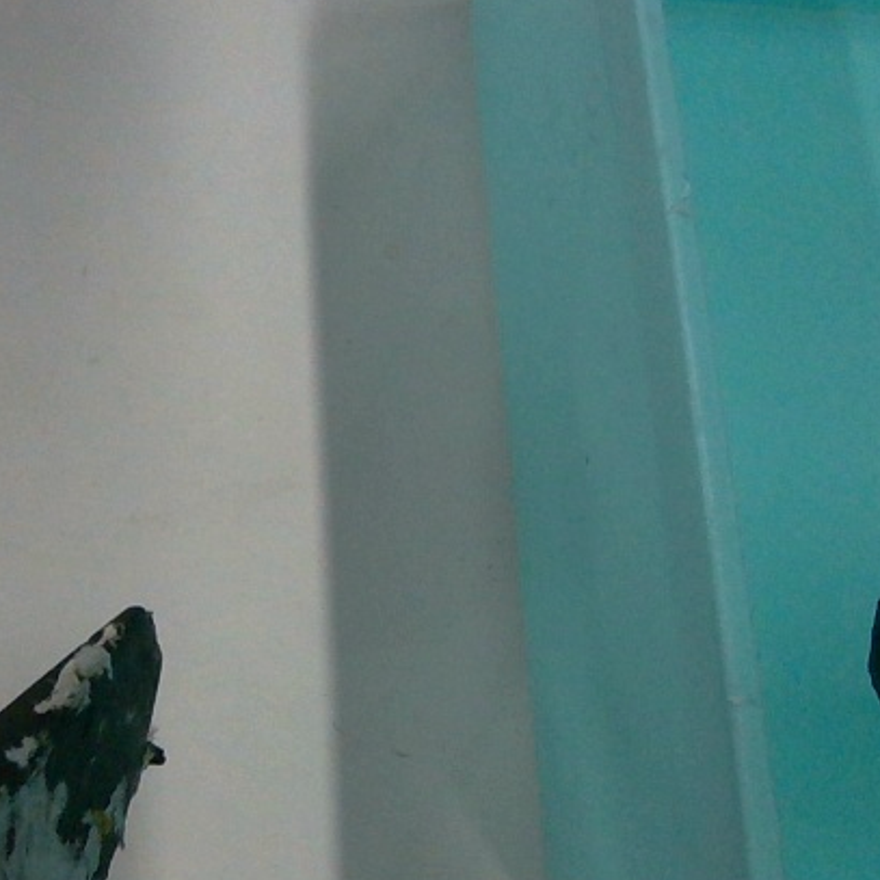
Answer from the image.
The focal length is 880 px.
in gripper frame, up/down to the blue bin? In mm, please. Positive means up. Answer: +24
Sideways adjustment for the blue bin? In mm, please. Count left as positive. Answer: -80
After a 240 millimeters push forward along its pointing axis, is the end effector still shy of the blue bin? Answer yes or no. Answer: No.
